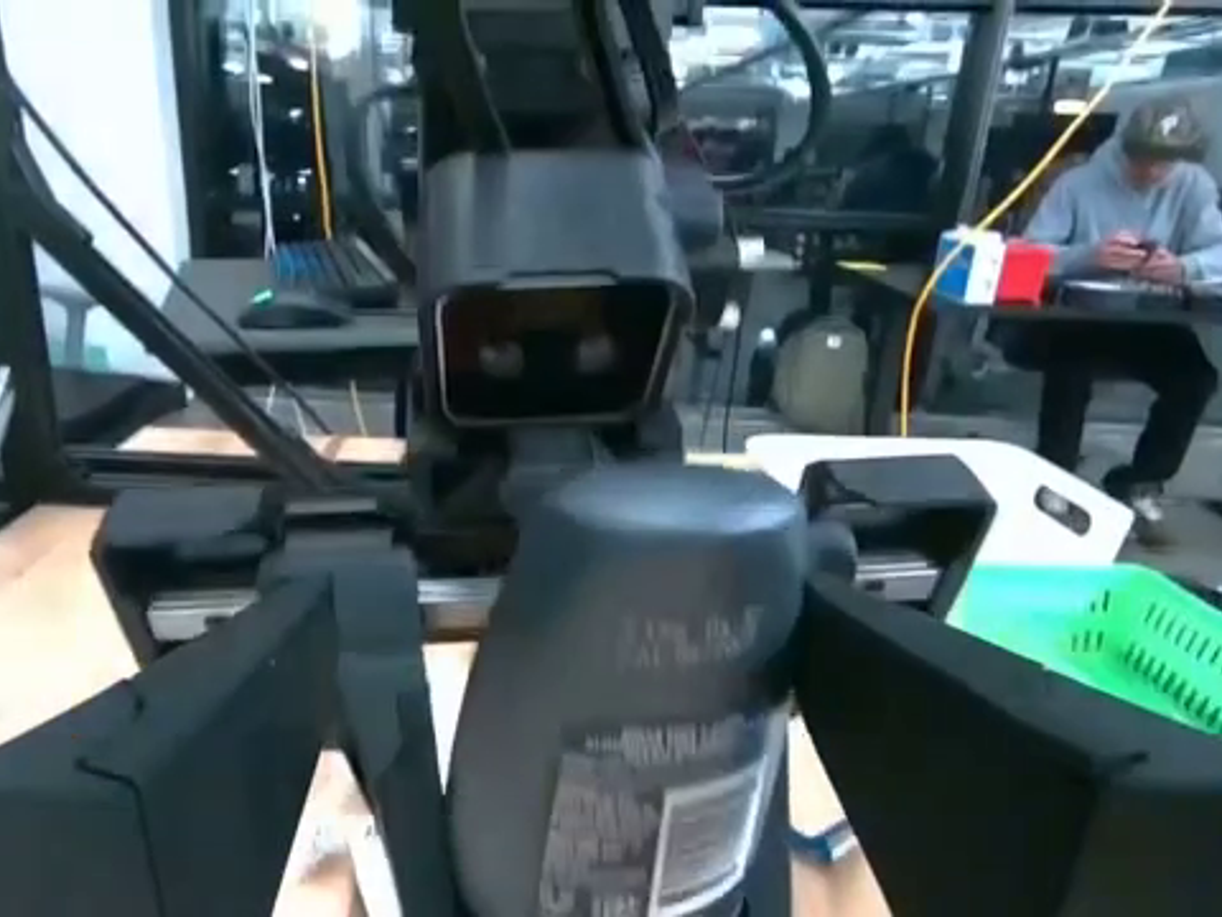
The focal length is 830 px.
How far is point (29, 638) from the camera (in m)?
0.463
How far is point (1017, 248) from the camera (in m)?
2.141
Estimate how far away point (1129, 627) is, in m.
0.456
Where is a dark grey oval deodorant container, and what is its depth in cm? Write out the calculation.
Location: (617, 755)
Edge pixels: (471, 675), (786, 717)
Apparent span = √((786 − 471)² + (717 − 675)²) = 318 px
Real span ≈ 3.9 cm
Depth = focal length × real span ÷ apparent span = 830 × 3.9 ÷ 318 = 10.2 cm
